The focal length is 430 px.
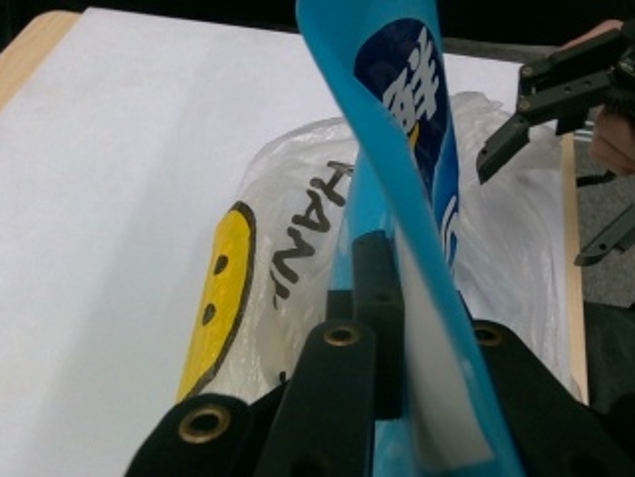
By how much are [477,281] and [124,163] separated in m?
0.304

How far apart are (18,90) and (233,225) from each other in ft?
1.128

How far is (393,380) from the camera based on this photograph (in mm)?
80

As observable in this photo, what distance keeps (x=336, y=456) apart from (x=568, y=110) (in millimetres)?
263

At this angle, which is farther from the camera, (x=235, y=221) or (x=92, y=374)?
(x=92, y=374)

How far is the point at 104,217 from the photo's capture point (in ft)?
1.152

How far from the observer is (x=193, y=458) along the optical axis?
5.3cm

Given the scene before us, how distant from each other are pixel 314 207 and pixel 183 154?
18.4cm

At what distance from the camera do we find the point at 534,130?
375 mm

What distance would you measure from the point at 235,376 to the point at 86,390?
0.149 m

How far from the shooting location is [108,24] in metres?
0.471

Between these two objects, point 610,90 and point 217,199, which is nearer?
point 610,90

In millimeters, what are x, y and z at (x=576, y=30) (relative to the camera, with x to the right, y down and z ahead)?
(771, -618, 1220)

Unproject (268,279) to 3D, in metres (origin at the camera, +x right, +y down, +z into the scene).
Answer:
(-0.023, 0.020, 0.213)

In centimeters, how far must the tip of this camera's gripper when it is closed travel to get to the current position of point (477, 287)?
21.9

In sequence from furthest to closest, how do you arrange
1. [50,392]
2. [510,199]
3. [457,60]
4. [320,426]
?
[457,60] → [510,199] → [50,392] → [320,426]

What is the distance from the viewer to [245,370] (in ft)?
0.640

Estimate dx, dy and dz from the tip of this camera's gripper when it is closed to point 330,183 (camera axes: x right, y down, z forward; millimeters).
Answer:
(-10, -40, 144)

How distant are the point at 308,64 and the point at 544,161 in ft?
0.794

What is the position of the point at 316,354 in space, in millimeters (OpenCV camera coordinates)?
(0, 18, 69)

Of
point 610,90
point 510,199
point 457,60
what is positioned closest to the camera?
point 610,90

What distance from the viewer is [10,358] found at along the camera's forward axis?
0.983ft

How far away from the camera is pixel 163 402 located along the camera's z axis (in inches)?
11.02

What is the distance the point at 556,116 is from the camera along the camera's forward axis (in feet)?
0.803

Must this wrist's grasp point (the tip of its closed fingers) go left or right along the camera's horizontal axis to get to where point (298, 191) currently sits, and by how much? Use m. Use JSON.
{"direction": "left", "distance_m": 0.028}

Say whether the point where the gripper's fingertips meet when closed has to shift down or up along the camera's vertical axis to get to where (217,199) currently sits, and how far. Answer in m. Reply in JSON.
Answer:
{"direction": "up", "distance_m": 0.039}
